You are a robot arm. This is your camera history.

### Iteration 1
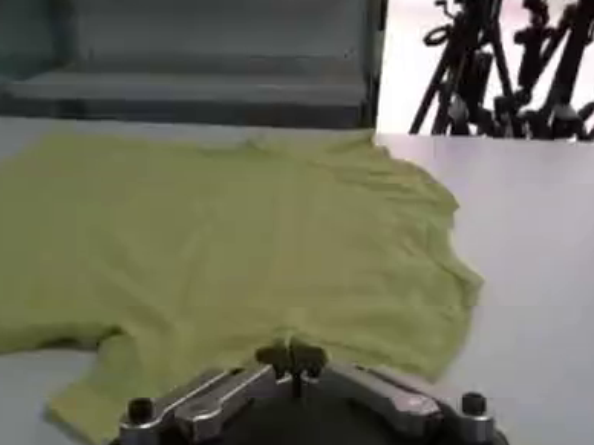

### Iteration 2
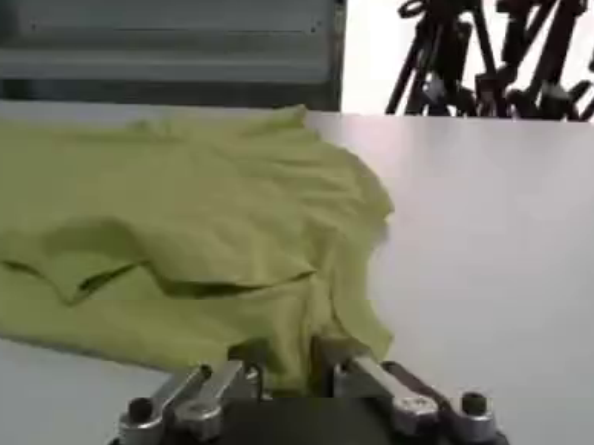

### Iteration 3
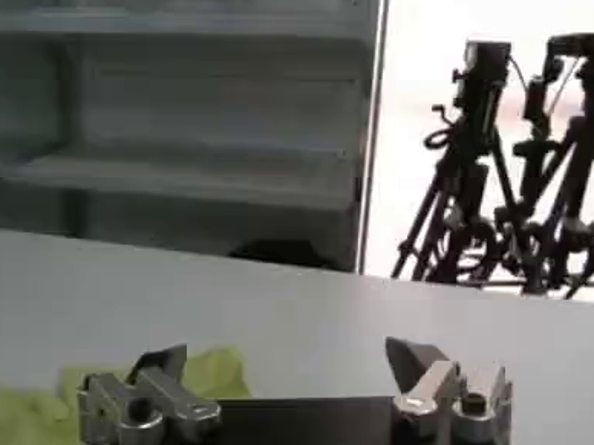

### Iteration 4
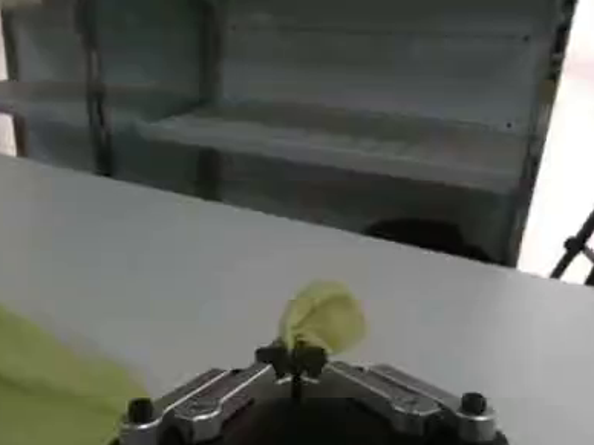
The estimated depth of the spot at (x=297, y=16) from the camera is 54.5 inches.
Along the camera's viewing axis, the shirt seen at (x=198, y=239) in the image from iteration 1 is 17.0 inches out.
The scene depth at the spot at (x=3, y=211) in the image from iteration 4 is 22.1 inches.
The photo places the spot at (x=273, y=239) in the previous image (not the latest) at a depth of 59.8 inches.
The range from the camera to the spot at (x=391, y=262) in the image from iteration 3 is 62.4 inches.
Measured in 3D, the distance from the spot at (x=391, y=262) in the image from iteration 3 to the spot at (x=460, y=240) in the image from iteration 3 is 17.7 inches.
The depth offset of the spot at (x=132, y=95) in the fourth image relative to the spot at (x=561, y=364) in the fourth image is 36.6 inches.
